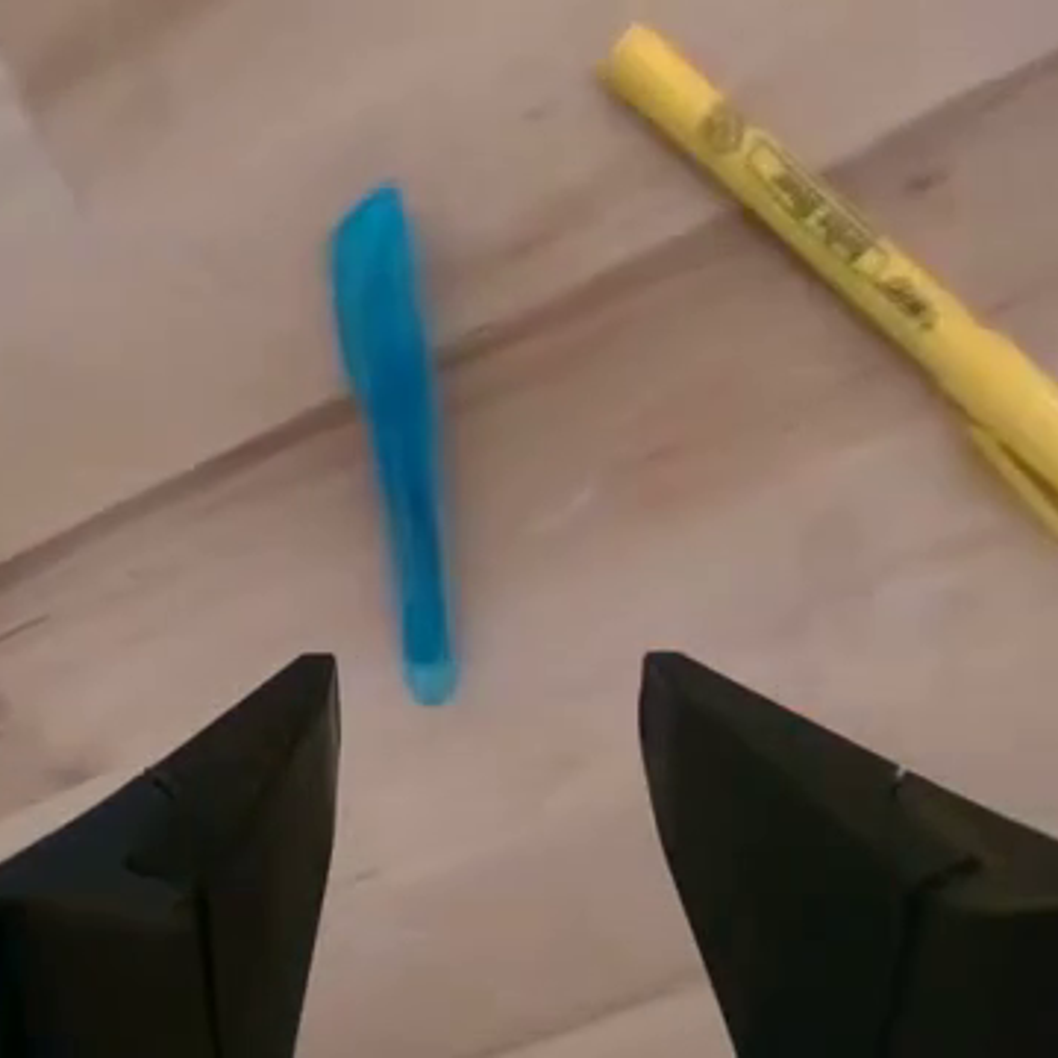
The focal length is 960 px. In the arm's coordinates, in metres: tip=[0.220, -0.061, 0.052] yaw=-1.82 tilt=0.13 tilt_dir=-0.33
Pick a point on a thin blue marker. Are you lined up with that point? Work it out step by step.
Thin blue marker: at (398, 474)
Going straight down, the gripper lands at: (464, 566)
Offset right in the image ≈ -0.012 m
Offset up in the image ≈ 0.018 m
Image right, in the arm's axes = (cos(yaw), sin(yaw)) = (cos(-1.82), sin(-1.82)) = (-0.247, -0.969)
Image up, in the arm's axes = (-sin(yaw), cos(yaw)) = (0.969, -0.247)
Move = offset right × image right + offset up × image up = -0.012 × (-0.247, -0.969) + 0.018 × (0.969, -0.247) = (0.020, 0.007) m
Target = tip + move = (0.220, -0.061) + (0.020, 0.007) = (0.240, -0.054) m
Distance to move = √(0.020² + 0.007²) = 0.021 m
Lined up (within 0.02 m)? 0.021 ≥ 0.02, so no
